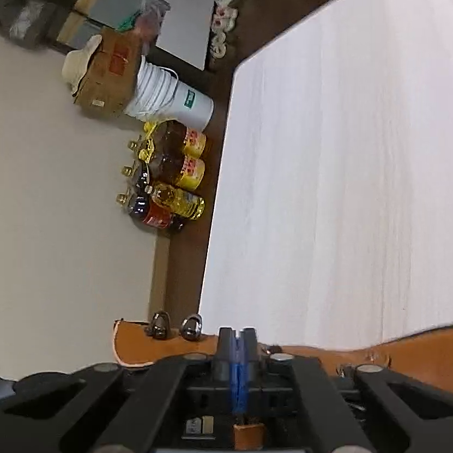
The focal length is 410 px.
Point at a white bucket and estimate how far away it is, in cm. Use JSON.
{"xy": [190, 107], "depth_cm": 195.7}
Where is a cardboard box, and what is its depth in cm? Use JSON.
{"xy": [105, 92], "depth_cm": 175.4}
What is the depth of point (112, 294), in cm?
178.7
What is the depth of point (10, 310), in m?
1.48
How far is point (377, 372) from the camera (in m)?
0.09
